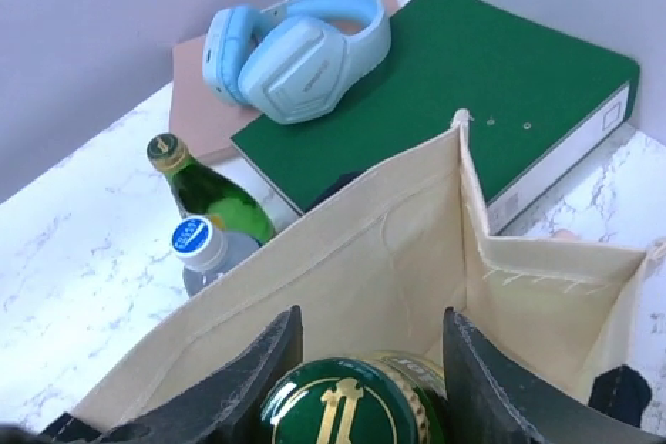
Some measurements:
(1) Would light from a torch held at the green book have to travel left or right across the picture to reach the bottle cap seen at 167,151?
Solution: left
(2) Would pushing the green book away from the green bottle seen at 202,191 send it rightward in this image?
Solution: yes
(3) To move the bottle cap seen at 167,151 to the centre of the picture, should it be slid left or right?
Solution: right
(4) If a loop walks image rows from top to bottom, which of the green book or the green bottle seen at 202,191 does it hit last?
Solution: the green bottle
